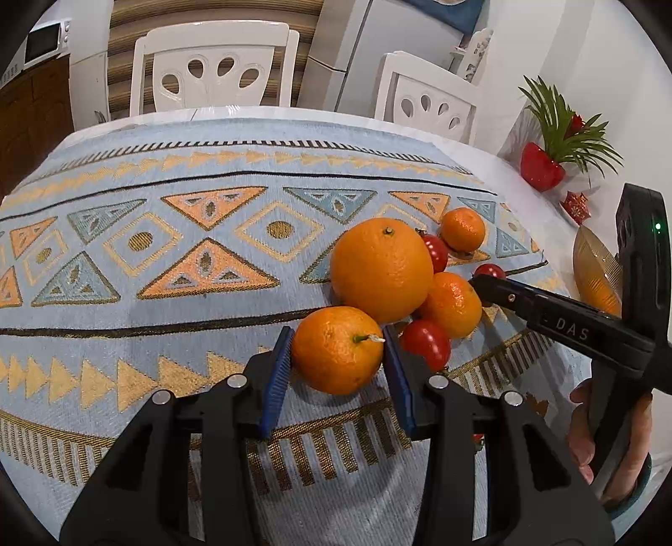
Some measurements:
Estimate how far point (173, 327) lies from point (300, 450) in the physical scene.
90 mm
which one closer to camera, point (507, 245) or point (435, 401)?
Point (435, 401)
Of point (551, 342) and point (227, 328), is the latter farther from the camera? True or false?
False
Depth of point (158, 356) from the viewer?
104 mm
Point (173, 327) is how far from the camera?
116 mm
